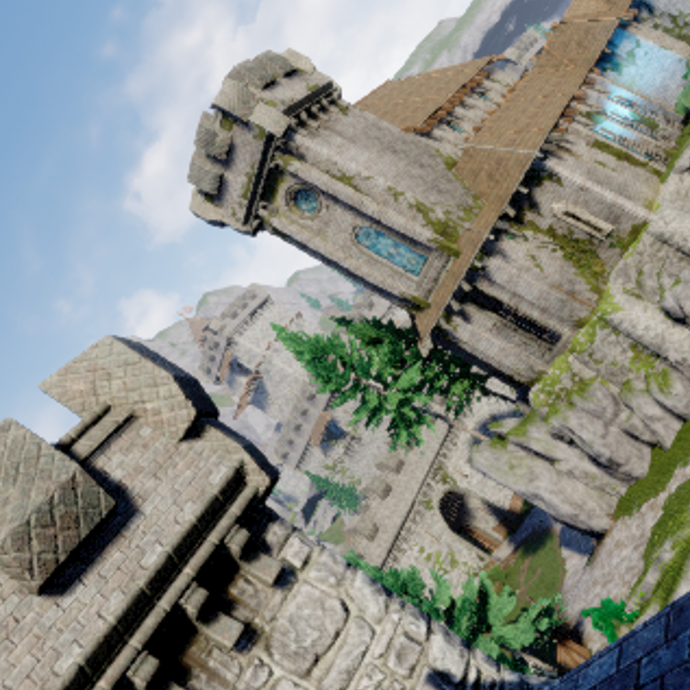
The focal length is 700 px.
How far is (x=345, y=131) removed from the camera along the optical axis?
34768 millimetres

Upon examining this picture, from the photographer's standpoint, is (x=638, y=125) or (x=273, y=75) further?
(x=638, y=125)

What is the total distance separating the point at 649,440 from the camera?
102 feet

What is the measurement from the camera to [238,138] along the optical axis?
110 ft

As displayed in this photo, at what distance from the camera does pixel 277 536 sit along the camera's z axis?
32.4ft

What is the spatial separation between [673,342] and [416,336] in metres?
14.0

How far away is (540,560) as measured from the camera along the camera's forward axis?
48.9 m

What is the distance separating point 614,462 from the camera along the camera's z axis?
3136 cm

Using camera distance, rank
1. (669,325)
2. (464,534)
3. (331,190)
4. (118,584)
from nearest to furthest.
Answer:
(118,584), (669,325), (331,190), (464,534)

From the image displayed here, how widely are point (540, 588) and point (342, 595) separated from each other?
131 feet

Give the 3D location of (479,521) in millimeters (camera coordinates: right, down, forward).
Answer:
(11426, 15185, 62558)

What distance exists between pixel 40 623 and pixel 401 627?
183 inches

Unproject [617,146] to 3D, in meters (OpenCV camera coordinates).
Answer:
(13.14, -9.79, 34.99)

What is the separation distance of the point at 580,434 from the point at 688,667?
29.8 meters

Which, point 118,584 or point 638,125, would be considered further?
point 638,125

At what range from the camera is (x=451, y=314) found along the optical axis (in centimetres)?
3463

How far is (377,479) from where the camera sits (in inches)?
2257

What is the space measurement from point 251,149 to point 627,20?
76.1 ft

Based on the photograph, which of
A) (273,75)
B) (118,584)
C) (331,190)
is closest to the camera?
(118,584)

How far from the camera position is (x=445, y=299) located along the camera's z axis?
112 ft

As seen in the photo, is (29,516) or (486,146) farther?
(486,146)

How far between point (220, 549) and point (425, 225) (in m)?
25.5

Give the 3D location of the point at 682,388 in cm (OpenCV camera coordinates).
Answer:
(1350, 168, 2959)
